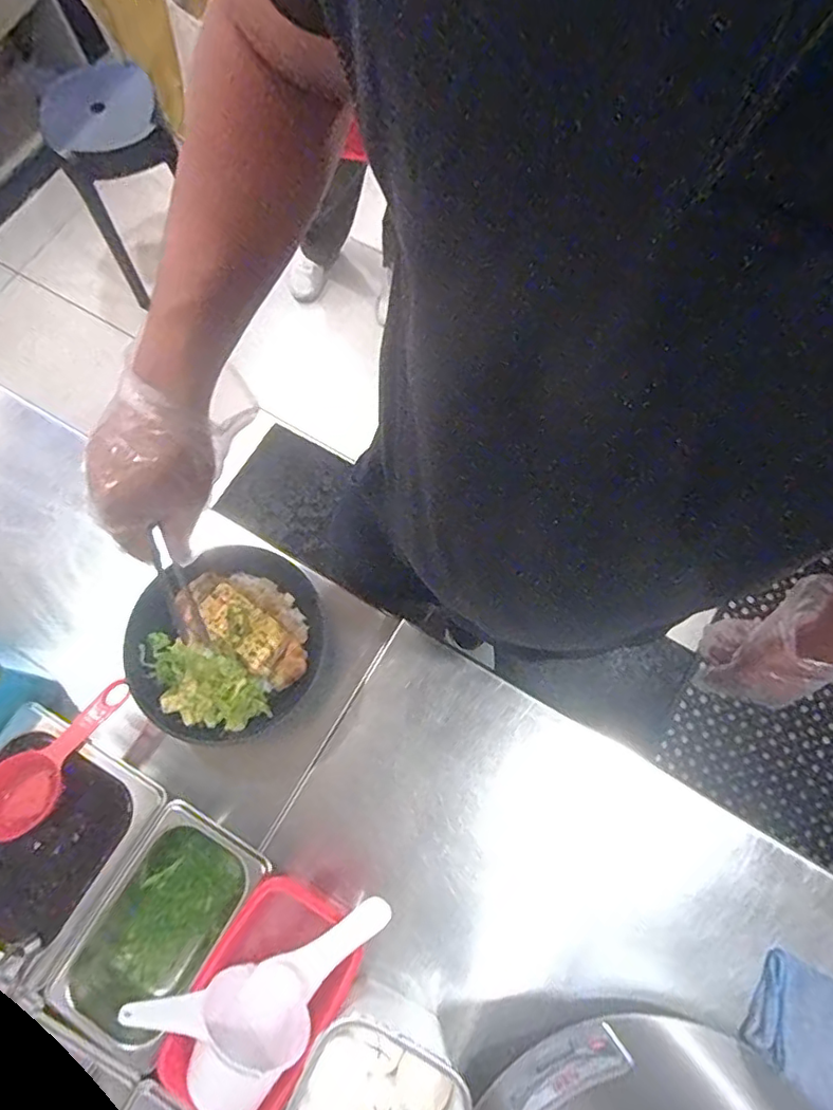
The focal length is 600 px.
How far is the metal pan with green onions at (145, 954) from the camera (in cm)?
52.0
